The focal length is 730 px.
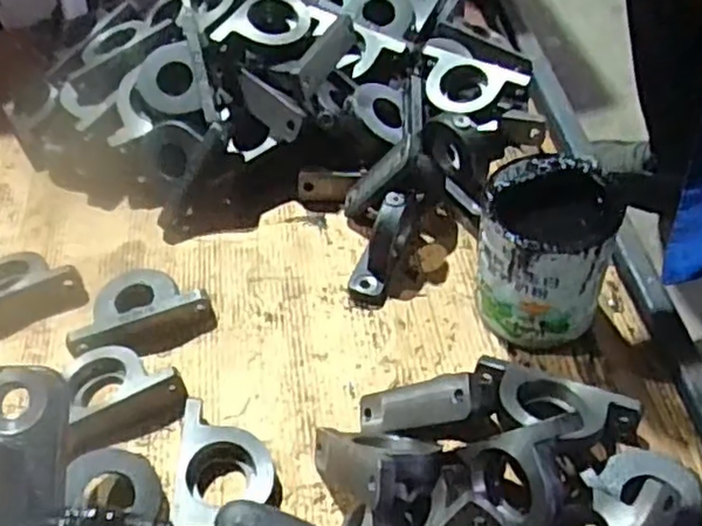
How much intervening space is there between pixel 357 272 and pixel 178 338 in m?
0.209

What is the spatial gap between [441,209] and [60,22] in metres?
0.674

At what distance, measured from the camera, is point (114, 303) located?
0.808m

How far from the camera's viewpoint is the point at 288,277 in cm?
83.8

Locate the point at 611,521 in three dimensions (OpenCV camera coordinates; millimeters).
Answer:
(202, 201, 566)

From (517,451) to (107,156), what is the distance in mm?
626

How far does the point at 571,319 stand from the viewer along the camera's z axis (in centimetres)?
70.6

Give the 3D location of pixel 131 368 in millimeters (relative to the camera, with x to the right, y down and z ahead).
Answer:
(-221, 107, 734)

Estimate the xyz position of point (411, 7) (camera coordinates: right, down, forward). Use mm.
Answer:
(82, -348, 990)

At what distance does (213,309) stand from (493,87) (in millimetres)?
453

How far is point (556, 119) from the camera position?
3.337 ft

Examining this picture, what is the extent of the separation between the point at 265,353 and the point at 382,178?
22.8 cm

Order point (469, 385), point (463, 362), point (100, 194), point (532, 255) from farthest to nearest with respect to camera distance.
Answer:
point (100, 194) > point (463, 362) > point (532, 255) > point (469, 385)

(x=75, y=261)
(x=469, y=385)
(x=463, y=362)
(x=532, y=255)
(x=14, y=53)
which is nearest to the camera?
(x=469, y=385)

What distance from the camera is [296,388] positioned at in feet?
2.446

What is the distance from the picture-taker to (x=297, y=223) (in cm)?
88.9

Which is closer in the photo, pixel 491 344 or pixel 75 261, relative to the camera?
pixel 491 344

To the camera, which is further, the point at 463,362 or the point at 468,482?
the point at 463,362

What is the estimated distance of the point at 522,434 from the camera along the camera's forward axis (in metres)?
0.587

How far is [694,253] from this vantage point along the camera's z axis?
0.801m

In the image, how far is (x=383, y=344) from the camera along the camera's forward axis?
30.47 inches

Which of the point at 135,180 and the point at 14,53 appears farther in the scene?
the point at 14,53

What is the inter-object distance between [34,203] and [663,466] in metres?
0.806
